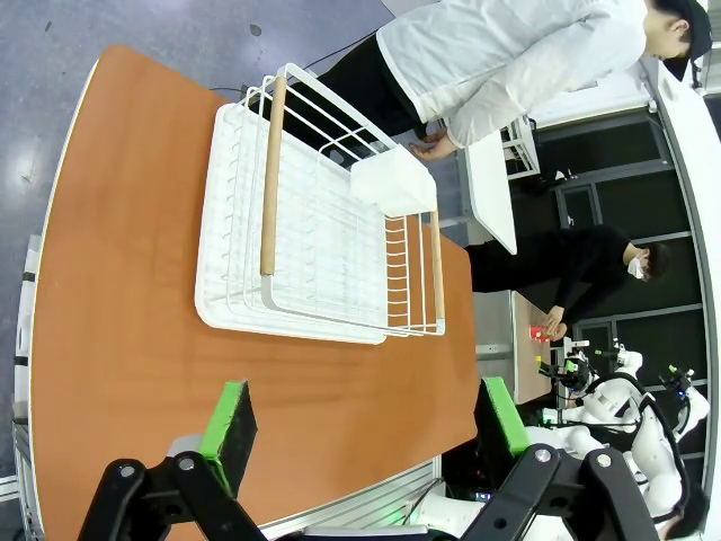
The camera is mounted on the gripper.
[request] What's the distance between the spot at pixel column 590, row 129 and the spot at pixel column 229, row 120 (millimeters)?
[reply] I'd say 3963 millimeters.
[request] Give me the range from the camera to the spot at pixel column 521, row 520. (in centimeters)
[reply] Maybe 7.3 centimeters.
